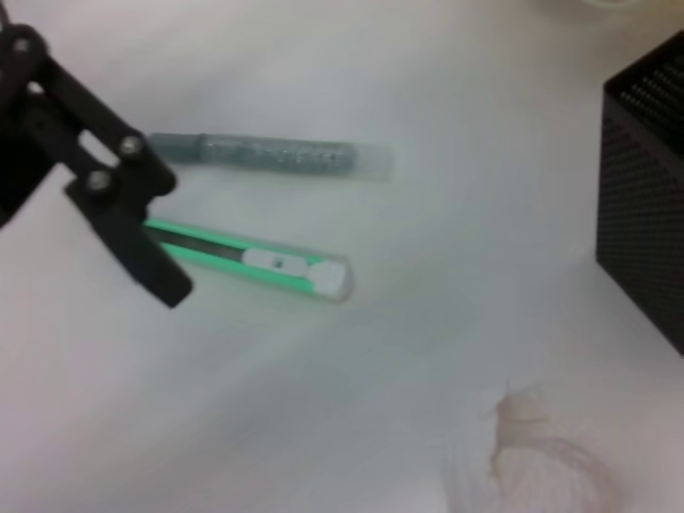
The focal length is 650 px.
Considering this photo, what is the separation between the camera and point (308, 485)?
248 mm

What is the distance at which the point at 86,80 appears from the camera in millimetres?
386

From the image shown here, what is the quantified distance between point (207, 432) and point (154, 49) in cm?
22.9

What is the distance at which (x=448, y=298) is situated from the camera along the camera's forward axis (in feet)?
0.855

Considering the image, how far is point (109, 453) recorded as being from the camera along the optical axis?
281 mm

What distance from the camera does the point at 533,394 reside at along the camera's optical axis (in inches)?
9.29

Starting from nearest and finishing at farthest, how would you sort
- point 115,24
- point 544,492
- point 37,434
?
1. point 544,492
2. point 37,434
3. point 115,24

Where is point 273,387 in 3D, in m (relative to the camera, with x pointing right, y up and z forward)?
(-0.032, -0.054, 0.269)

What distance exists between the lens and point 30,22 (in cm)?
42.8

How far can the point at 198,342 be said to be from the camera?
0.290 metres

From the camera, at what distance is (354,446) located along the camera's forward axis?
24.9 cm

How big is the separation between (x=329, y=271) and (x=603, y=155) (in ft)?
0.410

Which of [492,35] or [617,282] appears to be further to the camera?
[492,35]

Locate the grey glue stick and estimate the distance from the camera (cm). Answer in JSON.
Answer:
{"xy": [267, 156], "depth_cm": 31.4}

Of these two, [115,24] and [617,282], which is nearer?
[617,282]

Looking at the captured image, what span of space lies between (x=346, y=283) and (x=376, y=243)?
22mm

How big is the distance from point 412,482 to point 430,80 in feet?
0.592

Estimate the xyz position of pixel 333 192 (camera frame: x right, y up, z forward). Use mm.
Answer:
(-7, 30, 299)
